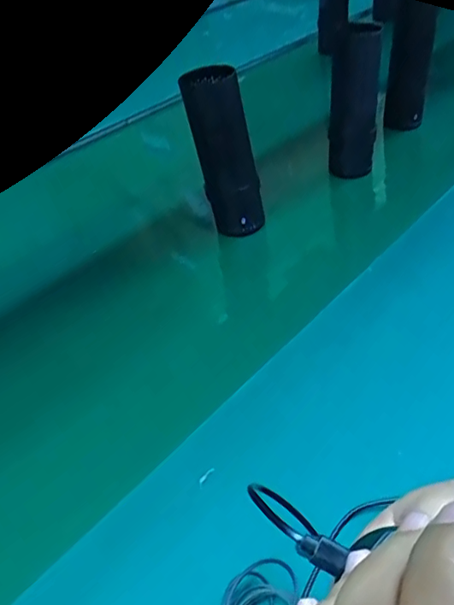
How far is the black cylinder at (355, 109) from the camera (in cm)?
63.6
